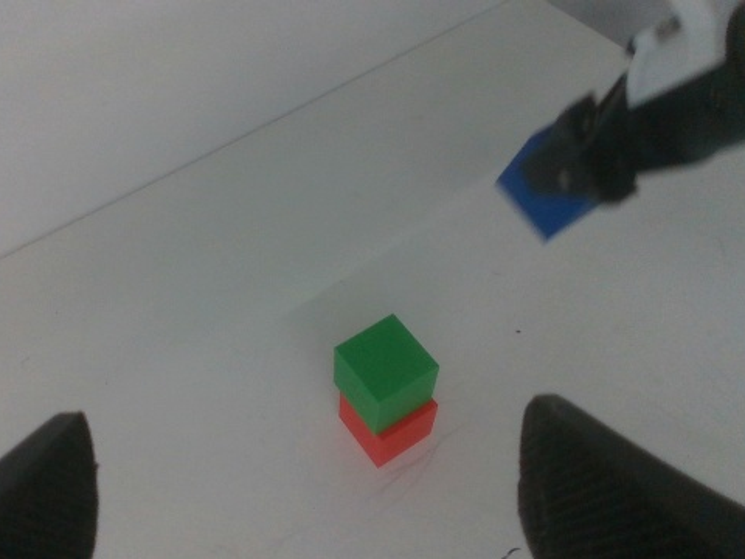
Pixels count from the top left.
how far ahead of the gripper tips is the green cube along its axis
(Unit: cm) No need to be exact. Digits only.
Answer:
30
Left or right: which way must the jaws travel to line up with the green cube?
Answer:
right
